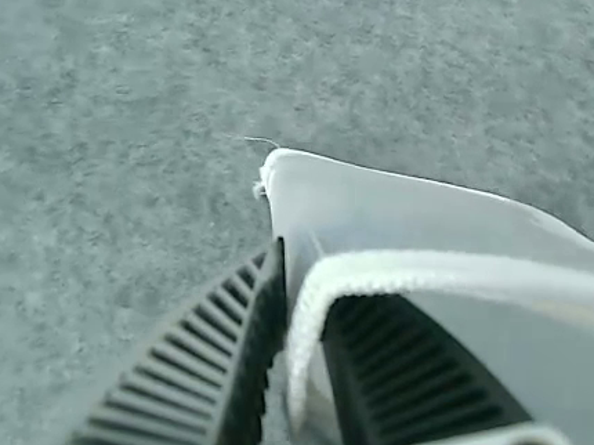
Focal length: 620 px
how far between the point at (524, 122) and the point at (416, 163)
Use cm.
That's roughly 6.3 cm.
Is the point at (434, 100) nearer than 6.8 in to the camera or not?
no
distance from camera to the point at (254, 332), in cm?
It's 10.7 cm away.
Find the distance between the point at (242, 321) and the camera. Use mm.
The point at (242, 321) sits about 109 mm away.
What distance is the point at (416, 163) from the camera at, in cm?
It's roughly 30.3 cm from the lens.
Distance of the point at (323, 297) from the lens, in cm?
I'd say 10.9 cm.
